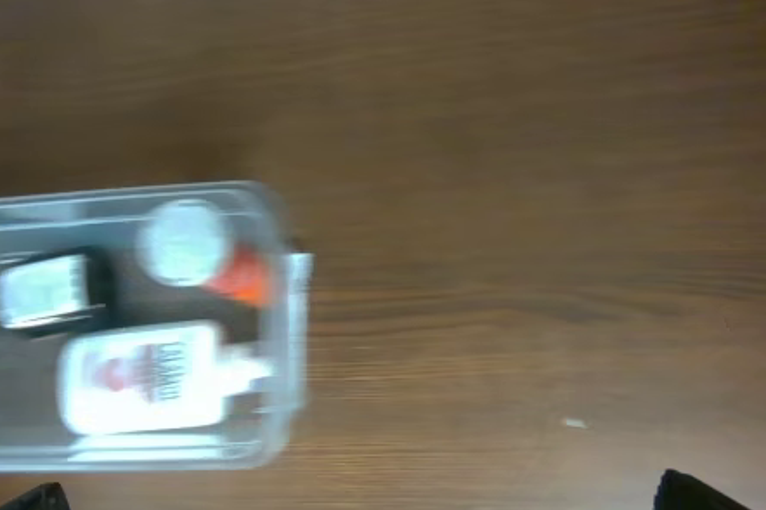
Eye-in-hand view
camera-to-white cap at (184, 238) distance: 22.2 centimeters
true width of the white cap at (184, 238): 3.8 centimeters
